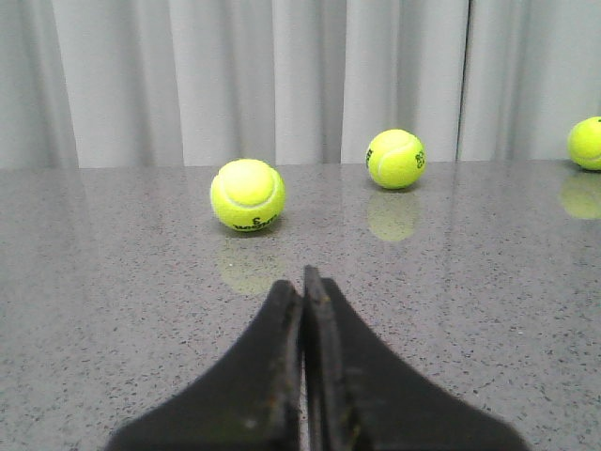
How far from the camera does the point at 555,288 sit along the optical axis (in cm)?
32.1

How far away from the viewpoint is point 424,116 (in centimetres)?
65.7

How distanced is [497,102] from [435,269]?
0.38 metres

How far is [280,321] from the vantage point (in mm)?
96

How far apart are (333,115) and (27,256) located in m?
0.42

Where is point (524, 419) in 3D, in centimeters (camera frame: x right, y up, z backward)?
(10.4, -10.0, -21.6)

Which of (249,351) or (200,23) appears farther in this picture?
(200,23)

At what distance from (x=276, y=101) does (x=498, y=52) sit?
30.3 cm

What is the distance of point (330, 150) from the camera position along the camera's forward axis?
68.2 cm

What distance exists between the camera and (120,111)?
67.0cm

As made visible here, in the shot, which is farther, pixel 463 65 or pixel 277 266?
pixel 463 65

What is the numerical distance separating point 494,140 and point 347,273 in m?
0.41

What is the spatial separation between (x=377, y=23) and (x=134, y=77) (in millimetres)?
346

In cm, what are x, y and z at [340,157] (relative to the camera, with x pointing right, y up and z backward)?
(5.8, 7.0, -68.4)

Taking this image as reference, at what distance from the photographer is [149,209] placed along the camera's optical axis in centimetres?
53.2

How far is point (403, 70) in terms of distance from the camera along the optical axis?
64.0 cm

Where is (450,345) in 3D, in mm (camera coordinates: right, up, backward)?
(87, -82, -270)

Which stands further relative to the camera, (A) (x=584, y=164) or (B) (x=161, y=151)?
(B) (x=161, y=151)

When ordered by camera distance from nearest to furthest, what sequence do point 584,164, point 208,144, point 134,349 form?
point 134,349 < point 584,164 < point 208,144

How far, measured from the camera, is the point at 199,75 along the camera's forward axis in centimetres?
64.4

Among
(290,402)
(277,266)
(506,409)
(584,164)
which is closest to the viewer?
(290,402)

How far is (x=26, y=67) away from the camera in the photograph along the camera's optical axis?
2.174ft

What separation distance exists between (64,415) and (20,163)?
58.7 cm
